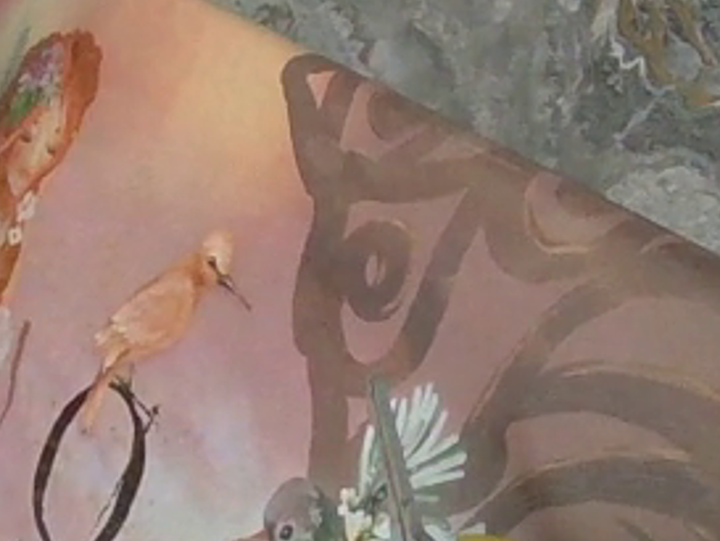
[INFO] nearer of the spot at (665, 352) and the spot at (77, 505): The spot at (665, 352)
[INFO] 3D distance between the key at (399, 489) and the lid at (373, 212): 0.034 meters
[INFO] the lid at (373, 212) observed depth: 0.127 meters
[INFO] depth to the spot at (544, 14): 0.231 meters
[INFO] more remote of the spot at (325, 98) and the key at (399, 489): The spot at (325, 98)
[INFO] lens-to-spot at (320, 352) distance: 0.126 meters
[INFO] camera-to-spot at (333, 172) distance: 0.134 meters
